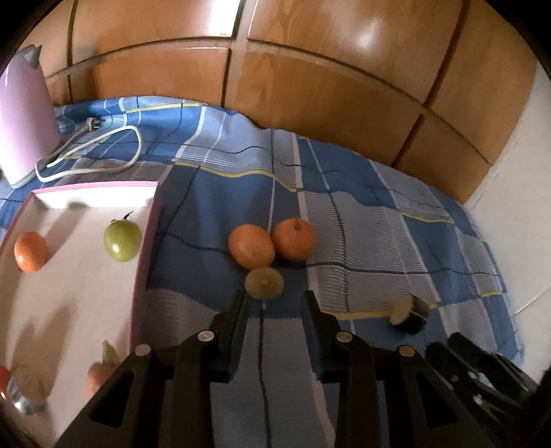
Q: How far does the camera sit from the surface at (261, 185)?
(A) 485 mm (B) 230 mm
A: (B) 230 mm
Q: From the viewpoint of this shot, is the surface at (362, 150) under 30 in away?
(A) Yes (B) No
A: (A) Yes
